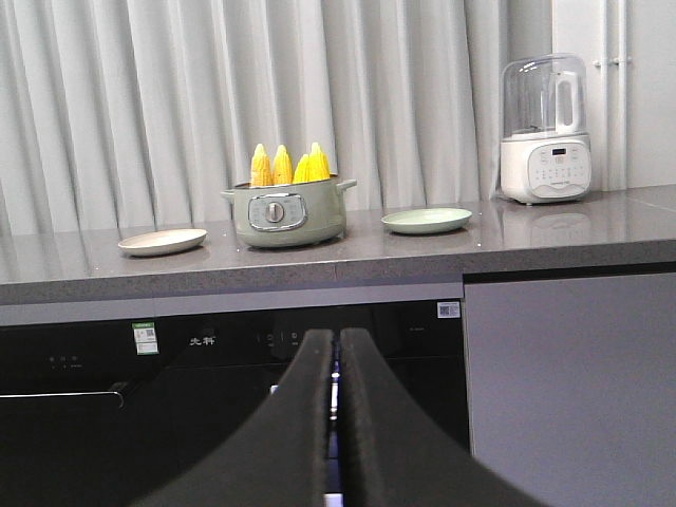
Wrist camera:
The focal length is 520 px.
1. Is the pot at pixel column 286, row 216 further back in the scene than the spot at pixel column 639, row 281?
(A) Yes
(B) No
A
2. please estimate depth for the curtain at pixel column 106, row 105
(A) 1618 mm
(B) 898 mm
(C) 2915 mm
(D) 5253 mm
A
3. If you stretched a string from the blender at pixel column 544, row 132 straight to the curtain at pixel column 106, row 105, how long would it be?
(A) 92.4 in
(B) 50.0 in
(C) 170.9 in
B
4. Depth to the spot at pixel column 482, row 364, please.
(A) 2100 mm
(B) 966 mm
B
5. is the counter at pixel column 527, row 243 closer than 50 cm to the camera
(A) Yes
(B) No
B
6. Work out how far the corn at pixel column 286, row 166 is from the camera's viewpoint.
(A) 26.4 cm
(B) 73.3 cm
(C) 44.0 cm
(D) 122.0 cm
D
